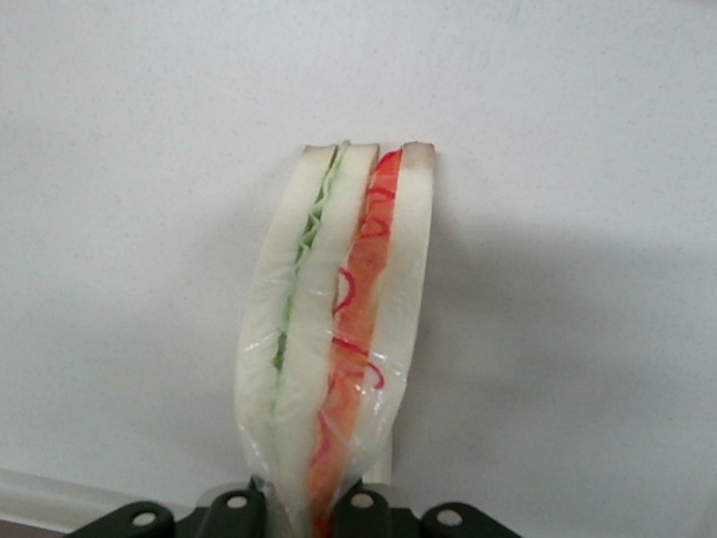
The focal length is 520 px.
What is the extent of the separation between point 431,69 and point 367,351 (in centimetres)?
10.7

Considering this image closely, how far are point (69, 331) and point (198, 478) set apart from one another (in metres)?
0.086

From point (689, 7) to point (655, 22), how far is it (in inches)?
0.40

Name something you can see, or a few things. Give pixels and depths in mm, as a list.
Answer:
- tray [595,233]: 191 mm
- sandwich [338,314]: 129 mm

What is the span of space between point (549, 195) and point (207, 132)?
126mm

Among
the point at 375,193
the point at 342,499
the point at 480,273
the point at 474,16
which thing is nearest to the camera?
the point at 342,499

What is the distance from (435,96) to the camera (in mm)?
184

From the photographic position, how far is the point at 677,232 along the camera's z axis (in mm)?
188

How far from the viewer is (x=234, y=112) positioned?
0.190m

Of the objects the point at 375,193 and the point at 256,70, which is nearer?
the point at 375,193

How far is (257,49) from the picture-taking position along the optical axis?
184 mm

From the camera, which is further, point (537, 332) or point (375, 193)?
point (537, 332)

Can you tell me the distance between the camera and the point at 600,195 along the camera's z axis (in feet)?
0.614

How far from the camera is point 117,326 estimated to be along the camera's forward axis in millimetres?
216

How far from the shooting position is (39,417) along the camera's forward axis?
0.231 meters

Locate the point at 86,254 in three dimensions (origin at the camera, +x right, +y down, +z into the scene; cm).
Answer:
(-10.9, -0.6, 20.9)

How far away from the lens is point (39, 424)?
0.761 feet

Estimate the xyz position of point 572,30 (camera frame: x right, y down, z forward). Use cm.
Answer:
(7.0, -7.8, 17.5)
